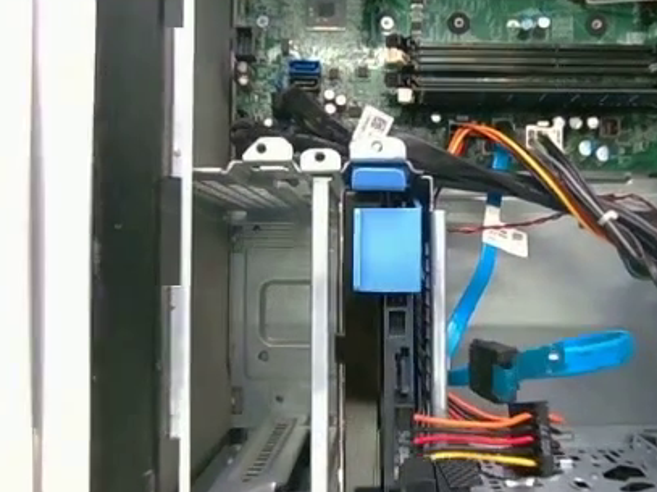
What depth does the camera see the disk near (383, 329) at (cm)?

20.3 centimeters

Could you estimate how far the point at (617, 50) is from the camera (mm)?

325 millimeters

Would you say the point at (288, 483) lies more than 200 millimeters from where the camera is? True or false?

True

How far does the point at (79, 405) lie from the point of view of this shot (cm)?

36.8 centimeters

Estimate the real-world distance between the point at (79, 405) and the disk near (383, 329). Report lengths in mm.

234 millimeters

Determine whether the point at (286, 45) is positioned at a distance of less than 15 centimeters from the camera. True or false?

False

